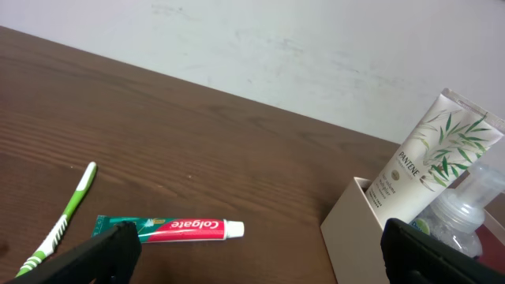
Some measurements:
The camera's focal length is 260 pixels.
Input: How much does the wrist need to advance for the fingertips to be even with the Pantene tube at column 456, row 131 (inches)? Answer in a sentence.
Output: Counting only the direction the gripper points, the Pantene tube at column 456, row 131 is ahead of the jaw tips by 4.7 in.
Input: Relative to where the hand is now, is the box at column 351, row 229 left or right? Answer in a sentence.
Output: The box at column 351, row 229 is positioned to the gripper's right.
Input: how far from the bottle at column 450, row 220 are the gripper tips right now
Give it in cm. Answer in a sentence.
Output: From the fingertips, the distance to the bottle at column 450, row 220 comes to 23.5 cm.
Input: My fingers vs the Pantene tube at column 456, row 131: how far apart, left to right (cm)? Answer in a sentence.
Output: The side-to-side move that centers the gripper on the Pantene tube at column 456, row 131 is 16.5 cm right.
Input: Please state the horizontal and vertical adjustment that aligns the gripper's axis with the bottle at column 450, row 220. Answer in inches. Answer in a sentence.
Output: In the tool frame, pointing the fingers straight at the bottle at column 450, row 220 calls for a shift of 7.2 in right and 3.8 in down.
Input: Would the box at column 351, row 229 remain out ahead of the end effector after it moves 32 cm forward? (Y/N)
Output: N
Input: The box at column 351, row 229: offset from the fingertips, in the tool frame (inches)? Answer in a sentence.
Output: In the gripper's own frame, the offset from the fingertips to the box at column 351, row 229 is 4.1 in right, 5.2 in down and 5.3 in forward.
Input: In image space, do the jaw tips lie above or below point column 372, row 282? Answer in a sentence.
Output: In the frame, the jaw tips are above point column 372, row 282.
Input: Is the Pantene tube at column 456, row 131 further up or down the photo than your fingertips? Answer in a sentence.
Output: In the photo, the Pantene tube at column 456, row 131 appears further up.
